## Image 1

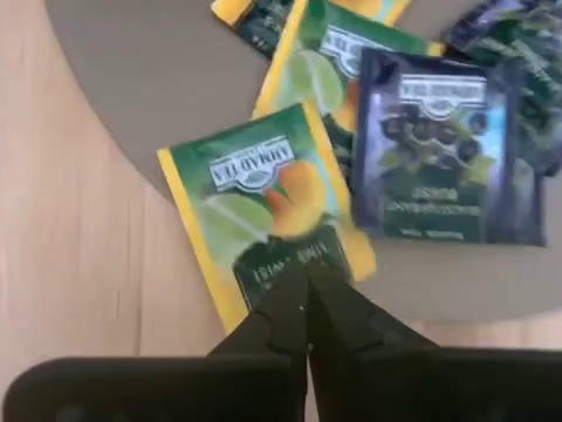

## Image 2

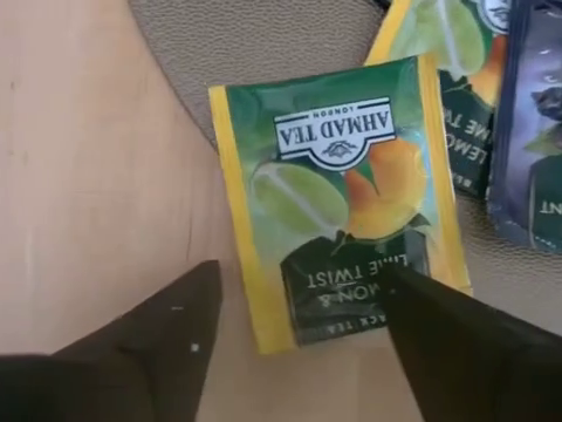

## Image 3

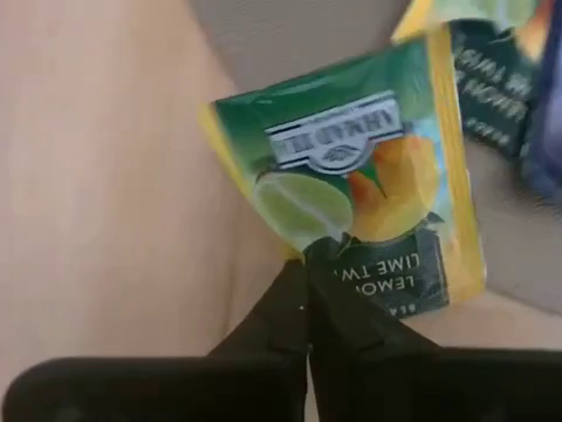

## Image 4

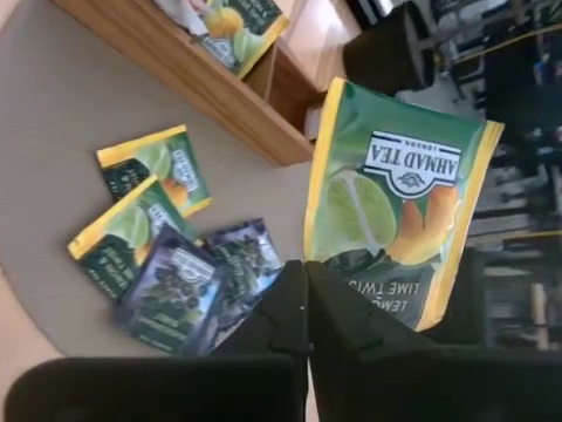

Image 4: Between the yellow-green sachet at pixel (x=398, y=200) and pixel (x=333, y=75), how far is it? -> The estimated distance from the yellow-green sachet at pixel (x=398, y=200) to pixel (x=333, y=75) is 0.438 m.
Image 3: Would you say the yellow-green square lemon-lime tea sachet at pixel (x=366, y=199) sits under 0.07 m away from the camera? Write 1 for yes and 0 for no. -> 0
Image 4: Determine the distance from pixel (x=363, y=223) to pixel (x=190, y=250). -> The actual distance between pixel (x=363, y=223) and pixel (x=190, y=250) is close to 0.177 m.
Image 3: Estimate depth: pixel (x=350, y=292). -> By my estimate, pixel (x=350, y=292) is 0.084 m from the camera.
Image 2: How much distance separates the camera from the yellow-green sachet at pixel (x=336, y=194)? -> The camera is separated from the yellow-green sachet at pixel (x=336, y=194) by 0.101 m.
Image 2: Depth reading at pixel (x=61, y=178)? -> By my estimate, pixel (x=61, y=178) is 0.102 m from the camera.
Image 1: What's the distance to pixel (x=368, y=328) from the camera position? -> The depth of pixel (x=368, y=328) is 0.067 m.
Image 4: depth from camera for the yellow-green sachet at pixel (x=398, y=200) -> The z-distance from the camera to the yellow-green sachet at pixel (x=398, y=200) is 0.120 m.
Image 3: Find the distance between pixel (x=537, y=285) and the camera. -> The distance between the lens and pixel (x=537, y=285) is 0.117 m.
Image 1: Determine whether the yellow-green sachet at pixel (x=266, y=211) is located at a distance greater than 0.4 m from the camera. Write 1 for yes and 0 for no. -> 0
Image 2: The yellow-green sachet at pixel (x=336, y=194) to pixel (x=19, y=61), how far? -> A straight line from the yellow-green sachet at pixel (x=336, y=194) to pixel (x=19, y=61) would be 0.096 m long.
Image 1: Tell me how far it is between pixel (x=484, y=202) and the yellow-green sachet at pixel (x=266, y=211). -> The vector from pixel (x=484, y=202) to the yellow-green sachet at pixel (x=266, y=211) has a length of 0.086 m.
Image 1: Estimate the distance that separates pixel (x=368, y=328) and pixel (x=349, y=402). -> In the real scene, pixel (x=368, y=328) and pixel (x=349, y=402) are separated by 0.013 m, point to point.
